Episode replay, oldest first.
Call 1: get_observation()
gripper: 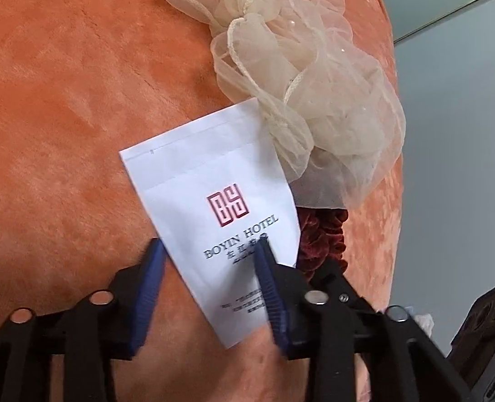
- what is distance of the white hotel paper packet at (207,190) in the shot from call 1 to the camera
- 0.125 metres
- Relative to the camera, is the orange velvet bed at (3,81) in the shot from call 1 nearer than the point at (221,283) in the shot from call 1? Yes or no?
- yes
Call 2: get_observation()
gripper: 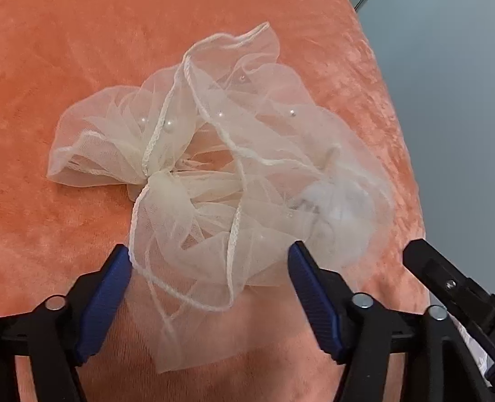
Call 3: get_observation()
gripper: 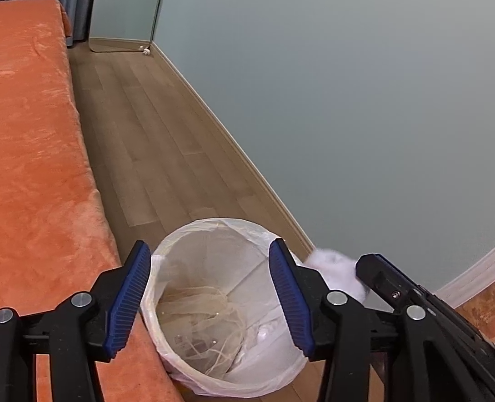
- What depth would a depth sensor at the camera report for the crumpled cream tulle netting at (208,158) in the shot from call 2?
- 0.144 metres
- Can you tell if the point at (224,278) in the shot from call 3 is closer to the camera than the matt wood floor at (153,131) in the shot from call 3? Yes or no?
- yes
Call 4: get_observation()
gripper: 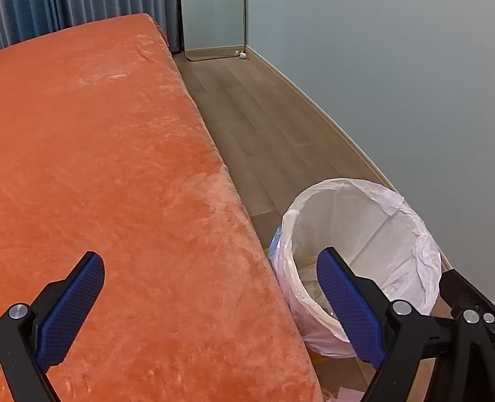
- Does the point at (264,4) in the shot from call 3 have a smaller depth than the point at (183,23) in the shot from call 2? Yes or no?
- no
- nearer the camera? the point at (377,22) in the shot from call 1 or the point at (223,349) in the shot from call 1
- the point at (223,349) in the shot from call 1
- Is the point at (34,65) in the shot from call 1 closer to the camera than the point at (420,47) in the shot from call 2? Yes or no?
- yes
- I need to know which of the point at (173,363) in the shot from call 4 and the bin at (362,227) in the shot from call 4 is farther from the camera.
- the bin at (362,227) in the shot from call 4
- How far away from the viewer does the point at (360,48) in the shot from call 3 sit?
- 0.769 metres
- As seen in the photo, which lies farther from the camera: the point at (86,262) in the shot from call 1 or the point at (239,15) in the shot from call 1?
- the point at (239,15) in the shot from call 1
